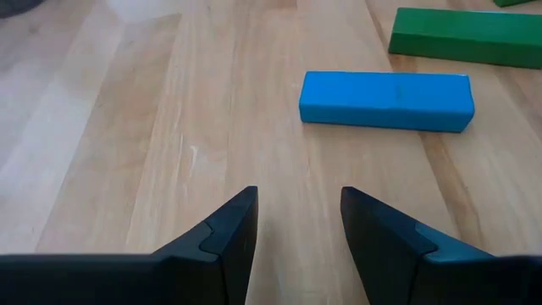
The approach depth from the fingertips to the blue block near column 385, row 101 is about 3 cm.
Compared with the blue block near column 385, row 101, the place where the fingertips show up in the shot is lower.
